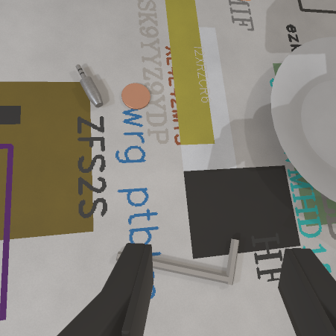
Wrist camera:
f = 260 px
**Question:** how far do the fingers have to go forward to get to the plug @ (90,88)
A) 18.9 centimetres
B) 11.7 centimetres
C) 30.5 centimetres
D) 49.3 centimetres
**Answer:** B

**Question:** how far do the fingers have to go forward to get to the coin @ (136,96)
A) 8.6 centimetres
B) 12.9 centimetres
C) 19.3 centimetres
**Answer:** B

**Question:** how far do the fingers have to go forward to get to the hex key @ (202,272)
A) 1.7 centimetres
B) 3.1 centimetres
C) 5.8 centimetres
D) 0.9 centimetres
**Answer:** C

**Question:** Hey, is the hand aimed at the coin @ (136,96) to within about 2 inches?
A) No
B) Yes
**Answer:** A

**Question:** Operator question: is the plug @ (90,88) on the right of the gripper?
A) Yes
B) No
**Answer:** B

